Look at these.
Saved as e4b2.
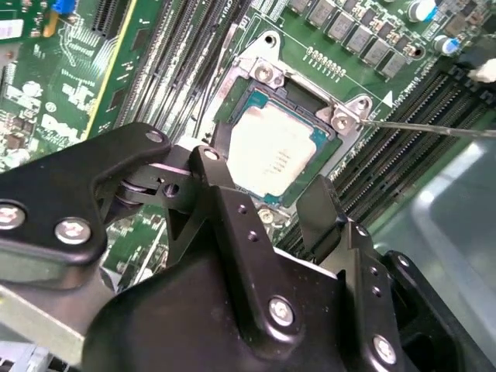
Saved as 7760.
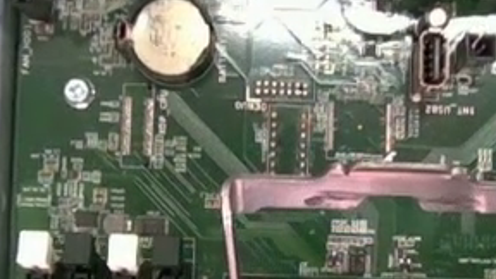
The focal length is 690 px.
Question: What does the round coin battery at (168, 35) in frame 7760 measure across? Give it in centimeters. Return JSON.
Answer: {"answer_cm": 2.2}

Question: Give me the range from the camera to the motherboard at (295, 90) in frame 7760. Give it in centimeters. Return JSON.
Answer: {"answer_cm": 17.8}

